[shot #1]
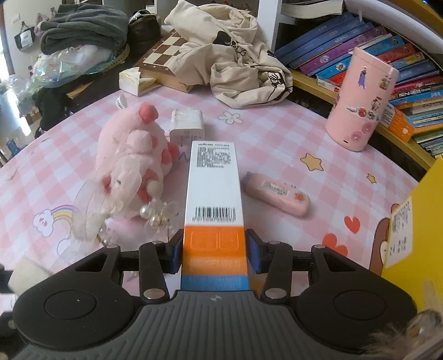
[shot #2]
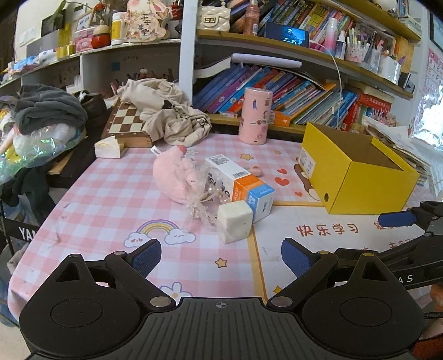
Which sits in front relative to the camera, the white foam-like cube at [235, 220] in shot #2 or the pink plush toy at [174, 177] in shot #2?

The white foam-like cube is in front.

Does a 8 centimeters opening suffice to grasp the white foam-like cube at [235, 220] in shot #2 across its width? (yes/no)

yes

